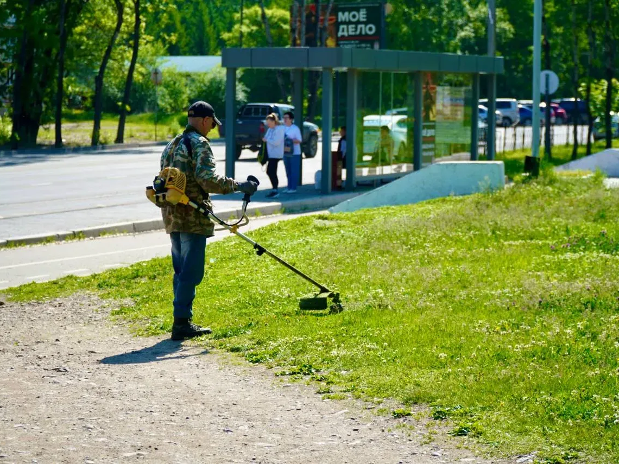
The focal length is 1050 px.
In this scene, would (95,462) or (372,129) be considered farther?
(372,129)

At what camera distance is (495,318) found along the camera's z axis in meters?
8.36

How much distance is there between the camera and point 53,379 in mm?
7034

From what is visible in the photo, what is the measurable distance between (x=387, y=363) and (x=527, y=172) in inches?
535

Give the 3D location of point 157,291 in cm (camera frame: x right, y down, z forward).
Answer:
(-147, 57, 1021)

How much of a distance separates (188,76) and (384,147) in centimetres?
4614

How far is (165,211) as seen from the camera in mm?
8229

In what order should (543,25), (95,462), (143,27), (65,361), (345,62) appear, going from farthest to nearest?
(143,27) > (543,25) > (345,62) > (65,361) > (95,462)

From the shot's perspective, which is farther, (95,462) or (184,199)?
(184,199)

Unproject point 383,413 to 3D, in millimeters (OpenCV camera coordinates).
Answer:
(429, 1057, 6150)

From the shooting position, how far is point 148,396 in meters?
6.59

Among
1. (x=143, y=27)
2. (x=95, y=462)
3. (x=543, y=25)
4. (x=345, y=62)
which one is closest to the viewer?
(x=95, y=462)

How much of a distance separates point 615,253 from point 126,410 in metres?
7.14

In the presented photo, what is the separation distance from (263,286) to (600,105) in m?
28.0

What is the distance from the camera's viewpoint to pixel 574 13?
114ft

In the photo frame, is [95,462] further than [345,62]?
No

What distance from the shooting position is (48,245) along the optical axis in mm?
14098

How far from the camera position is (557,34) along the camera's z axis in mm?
75914

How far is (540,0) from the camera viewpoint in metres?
23.6

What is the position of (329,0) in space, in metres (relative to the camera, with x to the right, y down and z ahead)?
(0.86, -9.80, 44.55)

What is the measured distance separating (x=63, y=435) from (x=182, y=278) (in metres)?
2.65

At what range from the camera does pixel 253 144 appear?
35261mm

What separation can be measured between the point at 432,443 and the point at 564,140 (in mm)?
45401
